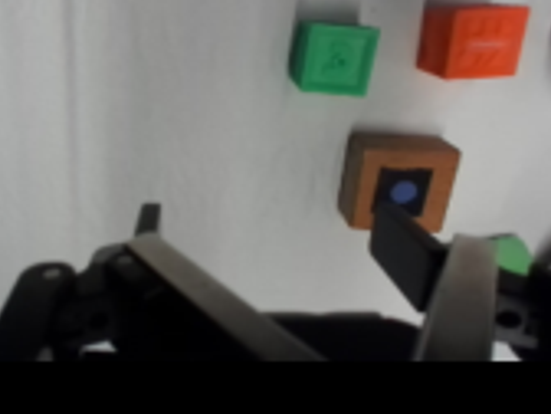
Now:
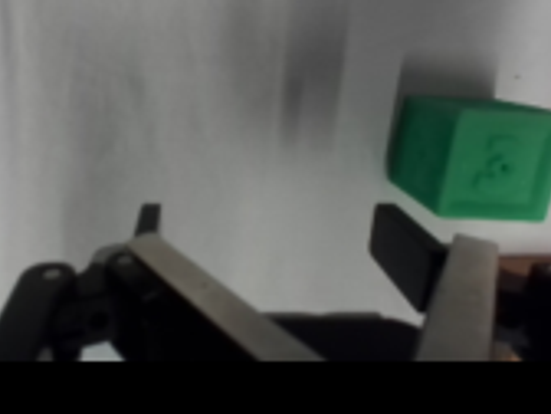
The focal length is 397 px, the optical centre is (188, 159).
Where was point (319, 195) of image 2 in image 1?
[244, 87]
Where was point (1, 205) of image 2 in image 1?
[42, 85]
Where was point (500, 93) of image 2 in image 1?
[361, 22]
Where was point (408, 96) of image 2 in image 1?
[300, 22]
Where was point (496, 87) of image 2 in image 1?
[359, 17]
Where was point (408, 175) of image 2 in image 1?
[294, 72]
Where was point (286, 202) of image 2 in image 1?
[222, 90]
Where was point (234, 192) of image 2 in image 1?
[189, 82]
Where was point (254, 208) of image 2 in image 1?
[201, 94]
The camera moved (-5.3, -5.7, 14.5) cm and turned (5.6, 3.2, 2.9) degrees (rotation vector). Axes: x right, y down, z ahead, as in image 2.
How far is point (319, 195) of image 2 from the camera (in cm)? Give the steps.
In image 1: (244, 87)
Lens distortion: small
With the camera's turn undone = (244, 87) rotated by (-5.6, -3.2, -2.9) degrees = (218, 125)
Parallax in x = 218 - 319 = -101 px
Pixels from centre = 218 - 188 = 30 px
Depth = (focal length * move right - pixels from centre * move ahead) / parallax = (397 * (-5.3) - 30 * 14.5) / (-101) = (-2104.1 - 435) / (-101) = -2539.1 / (-101) = 25.1 cm
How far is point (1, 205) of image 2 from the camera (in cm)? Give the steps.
In image 1: (42, 85)
Lens distortion: small
With the camera's turn undone = (42, 85) rotated by (-5.6, -3.2, -2.9) degrees = (16, 131)
Parallax in y = 131 - 205 = -74 px
Pixels from centre = 131 - 159 = -28 px
Depth = (focal length * move down - pixels from centre * move ahead) / parallax = (397 * (-5.7) - (-28) * 14.5) / (-74) = (-2262.9 - (-406)) / (-74) = -1856.9 / (-74) = 25.1 cm
